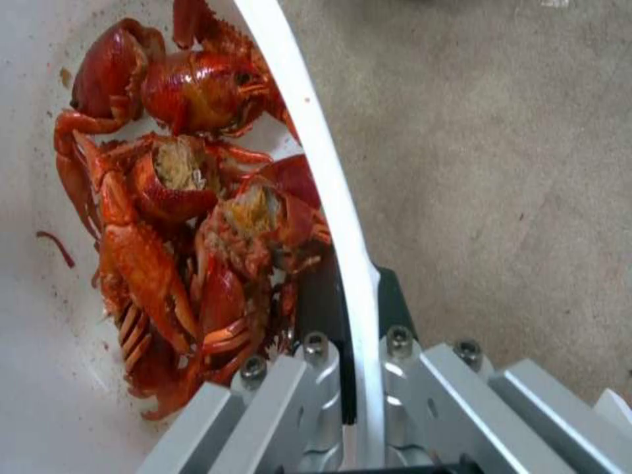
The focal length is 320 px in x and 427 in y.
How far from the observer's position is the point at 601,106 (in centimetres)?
61.3

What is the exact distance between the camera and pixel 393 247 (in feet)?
2.445

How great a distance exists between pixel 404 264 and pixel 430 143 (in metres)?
0.212

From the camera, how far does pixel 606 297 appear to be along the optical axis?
63.0 cm

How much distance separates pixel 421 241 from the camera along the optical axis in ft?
2.386

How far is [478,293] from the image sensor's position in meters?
0.696

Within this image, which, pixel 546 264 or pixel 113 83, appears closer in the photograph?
pixel 113 83

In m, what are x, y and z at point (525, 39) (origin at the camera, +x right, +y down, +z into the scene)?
(0.422, -0.302, 0.642)

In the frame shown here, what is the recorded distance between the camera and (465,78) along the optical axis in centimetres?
68.5

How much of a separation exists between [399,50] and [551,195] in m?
0.393

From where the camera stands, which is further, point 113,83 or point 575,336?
point 575,336

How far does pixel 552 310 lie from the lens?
0.657 meters

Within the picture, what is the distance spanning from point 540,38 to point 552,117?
0.119m

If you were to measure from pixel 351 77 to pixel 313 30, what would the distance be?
0.436 feet

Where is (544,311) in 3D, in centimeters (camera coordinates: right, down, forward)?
(47.3, 11.4, 66.1)

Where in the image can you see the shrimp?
(191, 217)

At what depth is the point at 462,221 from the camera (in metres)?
0.701
